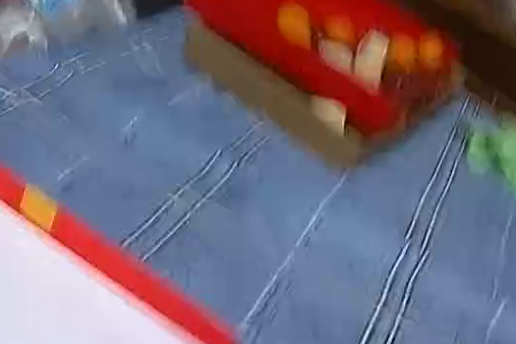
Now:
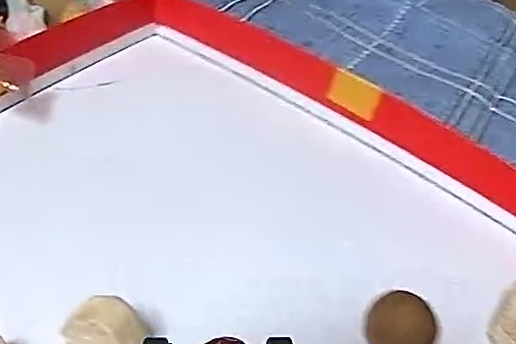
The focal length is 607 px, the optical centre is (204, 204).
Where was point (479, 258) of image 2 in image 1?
out of view
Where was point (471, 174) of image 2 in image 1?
[127, 281]
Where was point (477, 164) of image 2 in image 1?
[131, 273]
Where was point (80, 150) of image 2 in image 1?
out of view
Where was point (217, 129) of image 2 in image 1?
out of view
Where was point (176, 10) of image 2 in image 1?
out of view
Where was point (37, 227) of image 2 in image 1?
out of view
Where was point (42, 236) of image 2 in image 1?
out of view
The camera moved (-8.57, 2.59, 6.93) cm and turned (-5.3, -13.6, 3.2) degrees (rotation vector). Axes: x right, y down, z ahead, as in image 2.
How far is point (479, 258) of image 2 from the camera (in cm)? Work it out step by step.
Same point in image 1: out of view, so can't triangulate
Depth by eye ≈ 24.2 cm
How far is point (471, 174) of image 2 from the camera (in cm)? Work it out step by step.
Same point in image 1: (127, 281)
Lens distortion: too large to triangulate
Depth by eye ≈ 26.2 cm
